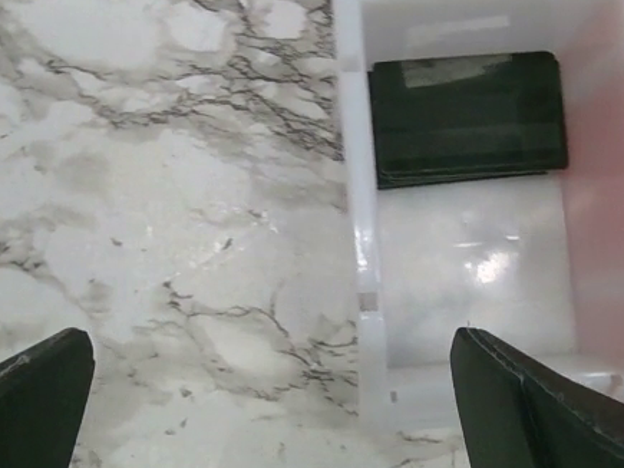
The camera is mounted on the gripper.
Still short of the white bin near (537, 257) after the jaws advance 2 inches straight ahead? Yes.
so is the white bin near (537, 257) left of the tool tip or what No.
